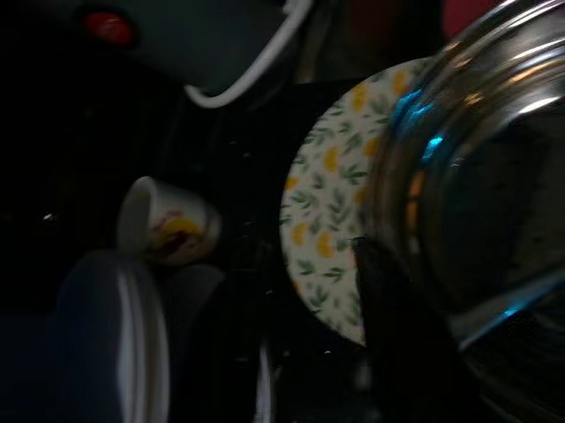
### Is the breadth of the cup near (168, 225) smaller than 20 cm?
yes

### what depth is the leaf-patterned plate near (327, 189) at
28.1 cm

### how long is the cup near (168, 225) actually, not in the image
10.6 cm

